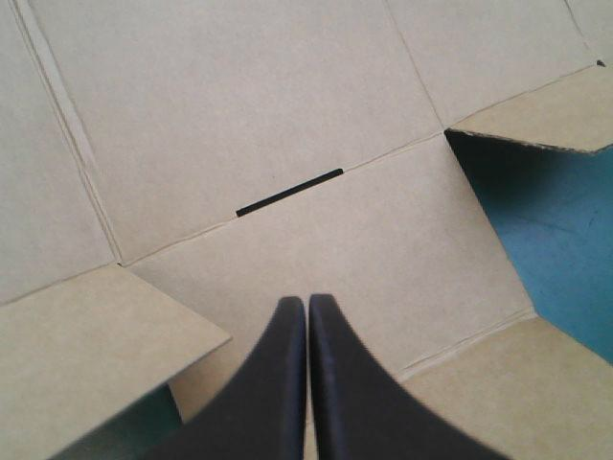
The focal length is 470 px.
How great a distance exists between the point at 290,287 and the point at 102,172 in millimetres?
116

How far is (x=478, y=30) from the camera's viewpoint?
0.933 ft

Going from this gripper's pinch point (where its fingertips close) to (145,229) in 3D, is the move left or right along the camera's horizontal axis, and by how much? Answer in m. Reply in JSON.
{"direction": "left", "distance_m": 0.082}

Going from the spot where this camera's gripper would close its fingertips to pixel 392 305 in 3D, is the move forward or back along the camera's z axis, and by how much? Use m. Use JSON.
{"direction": "forward", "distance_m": 0.116}

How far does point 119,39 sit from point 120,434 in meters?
0.21

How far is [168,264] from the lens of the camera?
0.24 metres

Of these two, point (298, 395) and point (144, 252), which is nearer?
point (298, 395)

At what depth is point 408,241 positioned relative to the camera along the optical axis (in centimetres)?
24.6

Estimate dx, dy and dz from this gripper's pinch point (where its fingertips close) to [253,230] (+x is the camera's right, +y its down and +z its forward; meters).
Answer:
(-0.027, -0.019, 0.124)

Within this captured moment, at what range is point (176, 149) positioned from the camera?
256 millimetres

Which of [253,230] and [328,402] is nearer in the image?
[328,402]

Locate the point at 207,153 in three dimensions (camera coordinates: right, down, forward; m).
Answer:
(-0.051, -0.028, 0.256)

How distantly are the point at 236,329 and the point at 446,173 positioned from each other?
13.7 cm

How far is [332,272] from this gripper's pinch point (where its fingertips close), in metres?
0.12

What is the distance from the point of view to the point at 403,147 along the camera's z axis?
0.26m

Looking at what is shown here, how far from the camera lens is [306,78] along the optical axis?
0.890 ft

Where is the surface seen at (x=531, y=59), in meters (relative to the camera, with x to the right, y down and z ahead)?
(0.133, -0.086, 0.280)

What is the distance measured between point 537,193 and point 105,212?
226 mm

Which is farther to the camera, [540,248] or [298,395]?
[540,248]

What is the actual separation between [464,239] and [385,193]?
0.153ft

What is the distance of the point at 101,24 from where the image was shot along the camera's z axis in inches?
10.85

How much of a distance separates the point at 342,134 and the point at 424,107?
0.05 meters

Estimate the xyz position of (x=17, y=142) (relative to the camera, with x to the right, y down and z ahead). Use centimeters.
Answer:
(-15.1, -3.4, 25.3)

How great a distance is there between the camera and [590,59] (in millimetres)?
281

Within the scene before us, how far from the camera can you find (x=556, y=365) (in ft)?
0.76
